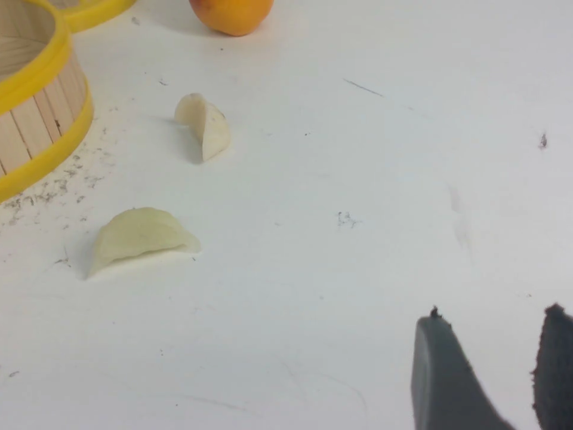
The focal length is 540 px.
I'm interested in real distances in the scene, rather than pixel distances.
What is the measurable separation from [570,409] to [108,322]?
0.740 ft

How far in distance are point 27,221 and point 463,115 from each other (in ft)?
0.983

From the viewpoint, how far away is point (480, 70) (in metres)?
0.434

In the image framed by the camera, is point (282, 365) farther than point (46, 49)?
No

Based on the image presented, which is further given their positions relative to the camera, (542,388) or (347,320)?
(347,320)

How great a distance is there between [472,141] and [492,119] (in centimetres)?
3.2

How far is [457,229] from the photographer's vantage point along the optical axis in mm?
307

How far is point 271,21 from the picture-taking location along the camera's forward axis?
1.719 ft

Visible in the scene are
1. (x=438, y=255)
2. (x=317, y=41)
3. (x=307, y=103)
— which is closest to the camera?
(x=438, y=255)

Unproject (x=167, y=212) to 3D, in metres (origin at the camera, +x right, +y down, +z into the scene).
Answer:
(-0.067, -0.001, 0.305)

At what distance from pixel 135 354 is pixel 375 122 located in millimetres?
231

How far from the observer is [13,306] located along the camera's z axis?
282 mm

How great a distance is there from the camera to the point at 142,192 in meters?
0.345

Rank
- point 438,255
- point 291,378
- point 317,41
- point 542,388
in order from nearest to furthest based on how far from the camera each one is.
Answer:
1. point 542,388
2. point 291,378
3. point 438,255
4. point 317,41

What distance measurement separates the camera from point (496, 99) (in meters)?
0.402

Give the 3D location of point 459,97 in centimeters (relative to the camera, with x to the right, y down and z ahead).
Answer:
(12.8, -8.7, 40.7)

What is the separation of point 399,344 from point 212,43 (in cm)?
34.8

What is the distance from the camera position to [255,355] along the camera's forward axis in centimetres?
25.3

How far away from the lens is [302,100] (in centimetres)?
41.8

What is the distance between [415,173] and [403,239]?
0.195 feet

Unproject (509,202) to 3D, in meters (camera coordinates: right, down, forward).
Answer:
(0.131, -0.007, 0.320)

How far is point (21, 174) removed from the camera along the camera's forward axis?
348 mm

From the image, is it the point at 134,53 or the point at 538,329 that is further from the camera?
the point at 134,53
